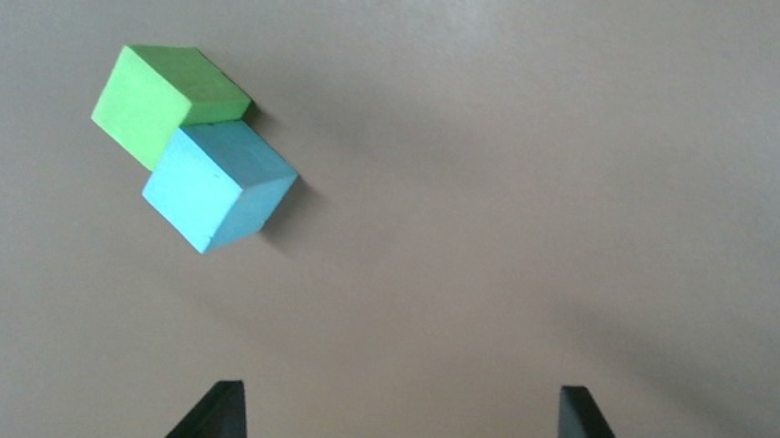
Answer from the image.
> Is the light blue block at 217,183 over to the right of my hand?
no
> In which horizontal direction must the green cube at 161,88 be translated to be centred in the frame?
right
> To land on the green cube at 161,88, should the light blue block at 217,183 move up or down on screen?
up
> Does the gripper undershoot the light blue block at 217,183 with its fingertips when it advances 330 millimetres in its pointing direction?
no
